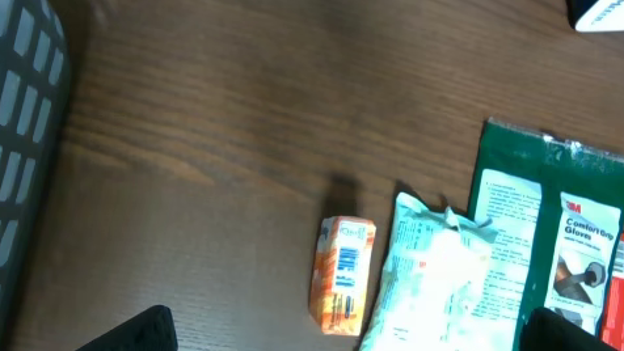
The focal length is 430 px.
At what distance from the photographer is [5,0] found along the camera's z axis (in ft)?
0.67

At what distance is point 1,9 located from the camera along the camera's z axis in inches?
7.94

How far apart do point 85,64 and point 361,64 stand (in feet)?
0.67

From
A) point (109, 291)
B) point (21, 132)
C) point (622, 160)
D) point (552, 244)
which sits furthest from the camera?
point (622, 160)

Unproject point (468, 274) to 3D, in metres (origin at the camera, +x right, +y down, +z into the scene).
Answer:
(0.117, 0.074, 0.306)

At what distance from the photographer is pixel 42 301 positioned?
0.970ft

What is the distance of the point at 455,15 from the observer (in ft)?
1.20

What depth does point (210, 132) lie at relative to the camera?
0.33m

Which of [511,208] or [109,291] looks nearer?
[109,291]

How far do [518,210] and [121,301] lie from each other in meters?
0.31

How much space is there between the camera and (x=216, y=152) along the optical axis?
1.061 feet

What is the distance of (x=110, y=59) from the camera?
32.3 cm

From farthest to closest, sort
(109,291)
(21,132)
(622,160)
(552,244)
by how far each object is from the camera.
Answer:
(622,160)
(552,244)
(109,291)
(21,132)

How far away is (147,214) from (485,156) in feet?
0.88

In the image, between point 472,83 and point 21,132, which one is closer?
point 21,132

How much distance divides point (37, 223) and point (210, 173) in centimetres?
11.9

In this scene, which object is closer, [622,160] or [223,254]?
[223,254]

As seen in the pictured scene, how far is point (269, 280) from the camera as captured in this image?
12.41 inches

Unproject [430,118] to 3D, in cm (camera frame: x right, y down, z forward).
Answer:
(9.9, -4.7, 34.9)

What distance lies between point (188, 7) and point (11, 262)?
0.21 meters

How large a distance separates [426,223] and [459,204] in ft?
0.16

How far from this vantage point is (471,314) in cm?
31.4

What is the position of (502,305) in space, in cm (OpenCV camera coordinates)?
(14.9, 10.2, 31.9)
